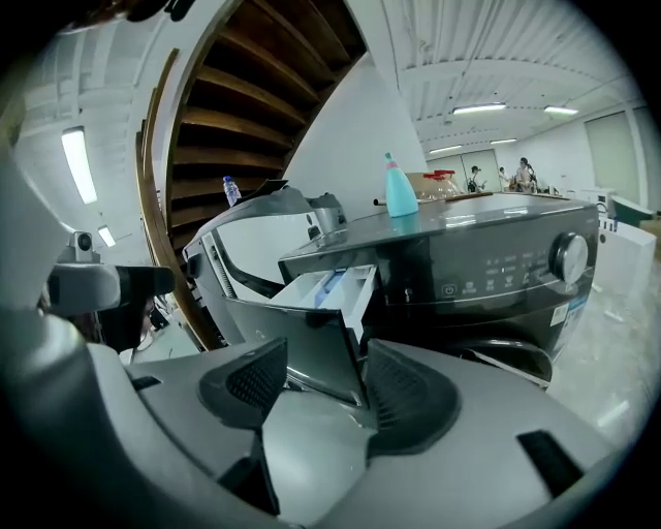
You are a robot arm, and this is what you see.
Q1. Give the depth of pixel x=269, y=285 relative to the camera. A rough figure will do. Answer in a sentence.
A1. In camera coordinates, pixel x=269, y=285 has a depth of 0.54 m.

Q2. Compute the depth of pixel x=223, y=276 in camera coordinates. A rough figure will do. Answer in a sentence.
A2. From the lens, pixel x=223, y=276 is about 0.57 m away.

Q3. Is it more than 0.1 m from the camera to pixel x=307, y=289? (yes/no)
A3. yes

